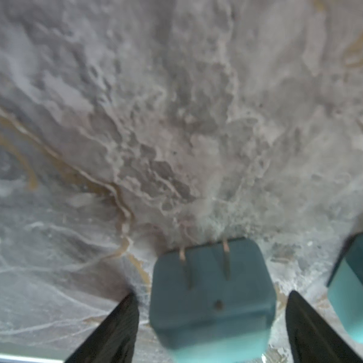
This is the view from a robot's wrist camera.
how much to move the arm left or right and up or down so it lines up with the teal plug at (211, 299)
0 inches left and 1 inch up.
